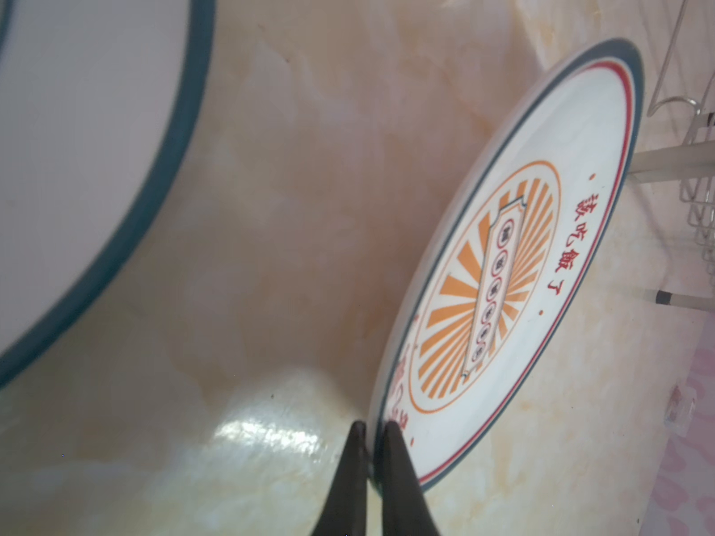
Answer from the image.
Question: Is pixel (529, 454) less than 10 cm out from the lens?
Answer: No.

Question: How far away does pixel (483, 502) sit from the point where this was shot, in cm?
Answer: 20.0 cm.

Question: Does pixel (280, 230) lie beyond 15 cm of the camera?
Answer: No.

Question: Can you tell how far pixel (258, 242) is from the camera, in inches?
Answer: 3.8 in.

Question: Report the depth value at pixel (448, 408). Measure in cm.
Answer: 14.6 cm.

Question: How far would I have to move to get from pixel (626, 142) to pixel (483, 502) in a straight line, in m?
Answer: 0.224 m.

